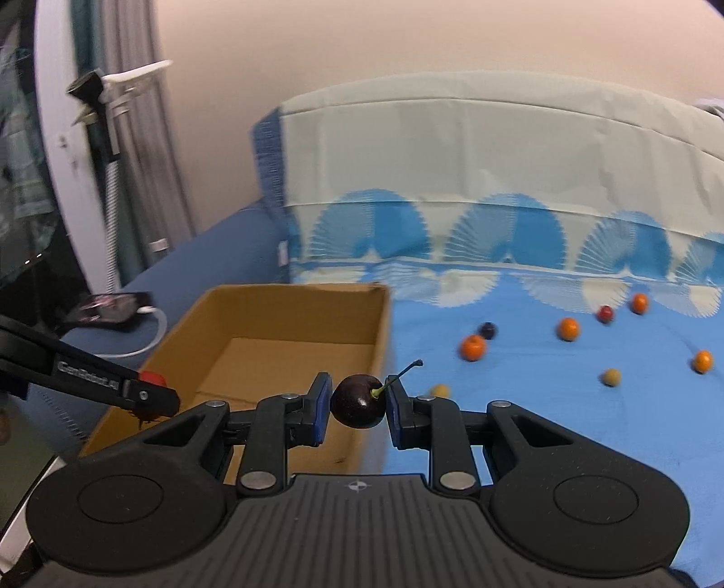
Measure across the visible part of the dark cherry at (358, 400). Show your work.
Real size ~ 2.3 cm
Endpoints: (358, 374), (358, 429)
Apparent size = 429 - 374 = 55 px
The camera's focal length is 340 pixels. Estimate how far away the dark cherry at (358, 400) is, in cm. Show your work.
Depth = focal length * real size / apparent size = 340 * 2.3 / 55 = 14.2 cm
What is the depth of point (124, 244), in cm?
78.6
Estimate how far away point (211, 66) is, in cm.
77.5
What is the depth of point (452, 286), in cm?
65.0
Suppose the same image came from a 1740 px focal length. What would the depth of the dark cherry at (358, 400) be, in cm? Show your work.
Depth = focal length * real size / apparent size = 1740 * 2.3 / 55 = 72.8 cm
